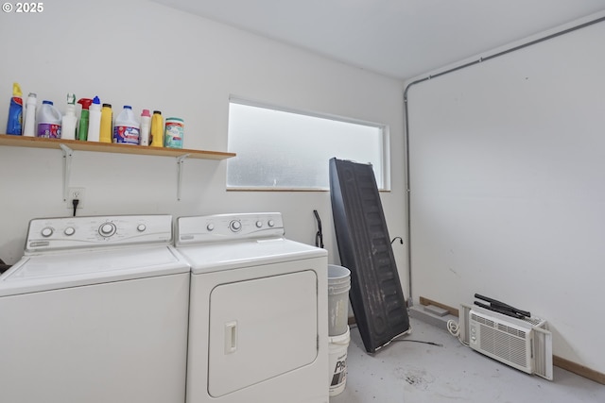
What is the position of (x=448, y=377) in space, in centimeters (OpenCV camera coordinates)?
(102, 123, 193)

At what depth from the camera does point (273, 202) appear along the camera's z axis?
2.32m

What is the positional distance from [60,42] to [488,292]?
3.64 m

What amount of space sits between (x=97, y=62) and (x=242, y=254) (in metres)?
1.50

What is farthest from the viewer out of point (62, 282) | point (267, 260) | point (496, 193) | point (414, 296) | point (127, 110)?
point (414, 296)

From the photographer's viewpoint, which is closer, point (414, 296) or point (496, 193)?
point (496, 193)

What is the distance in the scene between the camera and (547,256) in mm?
2145

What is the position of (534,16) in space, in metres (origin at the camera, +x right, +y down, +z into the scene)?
(1.69, -1.35, 2.02)

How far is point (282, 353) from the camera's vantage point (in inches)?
55.8

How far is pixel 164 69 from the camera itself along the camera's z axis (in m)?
1.91

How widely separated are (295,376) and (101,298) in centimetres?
99

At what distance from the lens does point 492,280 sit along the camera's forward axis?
2.44 m

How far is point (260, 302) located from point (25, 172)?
1511 mm

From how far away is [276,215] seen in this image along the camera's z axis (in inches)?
83.0

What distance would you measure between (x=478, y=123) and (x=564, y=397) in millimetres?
2128

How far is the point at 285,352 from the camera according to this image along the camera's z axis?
1.43 metres

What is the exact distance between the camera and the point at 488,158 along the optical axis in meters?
2.49

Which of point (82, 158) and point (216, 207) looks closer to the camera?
point (82, 158)

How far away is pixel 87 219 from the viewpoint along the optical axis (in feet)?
4.99

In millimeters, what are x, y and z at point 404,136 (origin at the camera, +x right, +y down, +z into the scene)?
(1177, -756, 3211)

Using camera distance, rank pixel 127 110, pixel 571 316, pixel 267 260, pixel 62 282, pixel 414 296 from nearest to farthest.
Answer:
1. pixel 62 282
2. pixel 267 260
3. pixel 127 110
4. pixel 571 316
5. pixel 414 296

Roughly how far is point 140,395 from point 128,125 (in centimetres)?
136
